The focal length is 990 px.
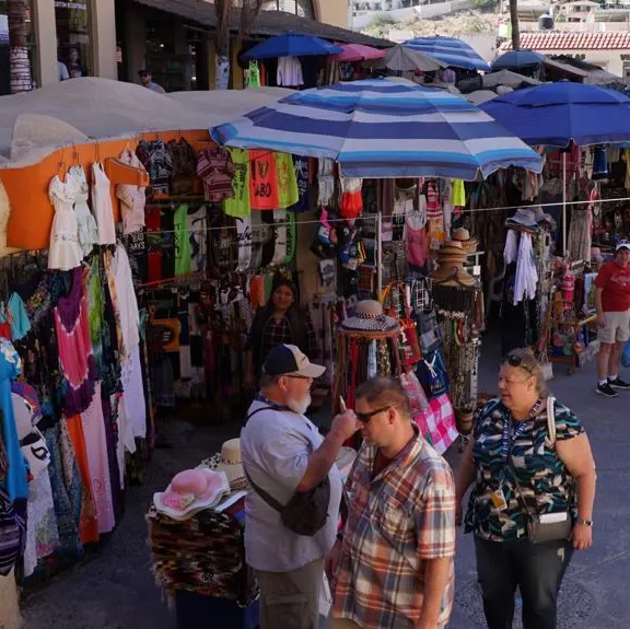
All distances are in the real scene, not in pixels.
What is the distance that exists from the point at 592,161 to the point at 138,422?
857 centimetres

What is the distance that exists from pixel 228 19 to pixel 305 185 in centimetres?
956

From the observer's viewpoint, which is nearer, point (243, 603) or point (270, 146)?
point (243, 603)

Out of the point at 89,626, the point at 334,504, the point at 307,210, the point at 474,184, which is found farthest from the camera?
the point at 474,184

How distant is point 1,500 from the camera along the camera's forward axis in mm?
4888

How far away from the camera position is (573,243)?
12328 mm

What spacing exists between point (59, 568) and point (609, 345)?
5976mm

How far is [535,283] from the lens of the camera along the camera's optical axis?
10493 millimetres

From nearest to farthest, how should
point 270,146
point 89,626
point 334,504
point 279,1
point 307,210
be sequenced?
point 334,504
point 89,626
point 270,146
point 307,210
point 279,1

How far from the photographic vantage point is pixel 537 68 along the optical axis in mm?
21243

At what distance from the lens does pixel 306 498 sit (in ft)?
14.5

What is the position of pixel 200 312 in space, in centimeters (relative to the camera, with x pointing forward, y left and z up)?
(867, 100, 2)

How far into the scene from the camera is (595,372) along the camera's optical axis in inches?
431

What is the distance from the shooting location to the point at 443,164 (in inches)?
282

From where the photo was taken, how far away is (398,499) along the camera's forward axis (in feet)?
12.8

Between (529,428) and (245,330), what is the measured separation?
4667 mm

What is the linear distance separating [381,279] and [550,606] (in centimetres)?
415

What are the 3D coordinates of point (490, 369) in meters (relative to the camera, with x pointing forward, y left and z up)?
(10.98, -1.94, -0.60)

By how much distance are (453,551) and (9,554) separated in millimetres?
2324

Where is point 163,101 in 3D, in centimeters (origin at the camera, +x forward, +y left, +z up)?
(887, 137, 193)

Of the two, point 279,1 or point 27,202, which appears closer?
point 27,202

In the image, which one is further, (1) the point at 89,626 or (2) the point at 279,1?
(2) the point at 279,1

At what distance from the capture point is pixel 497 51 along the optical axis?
42888 millimetres
